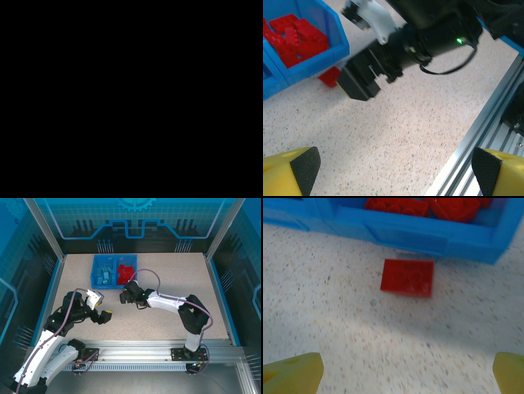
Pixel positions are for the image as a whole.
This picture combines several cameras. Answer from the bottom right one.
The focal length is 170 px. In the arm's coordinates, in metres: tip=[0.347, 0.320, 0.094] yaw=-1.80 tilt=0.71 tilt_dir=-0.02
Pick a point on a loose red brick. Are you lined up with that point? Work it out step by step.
Loose red brick: at (408, 278)
Going straight down, the gripper lands at: (421, 351)
Offset right in the image ≈ -0.008 m
Offset up in the image ≈ 0.067 m
Image right, in the arm's axes = (cos(yaw), sin(yaw)) = (cos(-1.80), sin(-1.80)) = (-0.227, -0.974)
Image up, in the arm's axes = (-sin(yaw), cos(yaw)) = (0.974, -0.227)
Move = offset right × image right + offset up × image up = -0.008 × (-0.227, -0.974) + 0.067 × (0.974, -0.227) = (0.067, -0.007) m
Goal = tip + move = (0.347, 0.320) + (0.067, -0.007) = (0.414, 0.313) m
Length of the move = √(0.067² + (-0.007)²) = 0.067 m
Lined up (within 0.02 m)? 0.067 ≥ 0.02, so no
